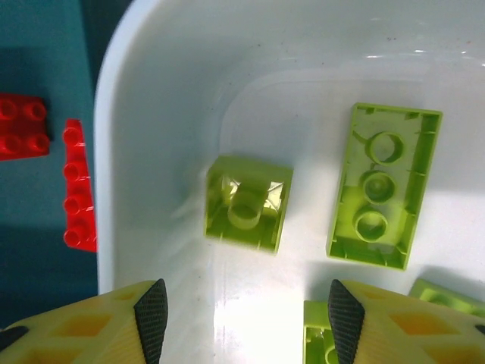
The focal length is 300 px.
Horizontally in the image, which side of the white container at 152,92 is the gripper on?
right
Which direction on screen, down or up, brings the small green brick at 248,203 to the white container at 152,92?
up
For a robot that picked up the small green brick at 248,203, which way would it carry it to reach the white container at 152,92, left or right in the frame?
left
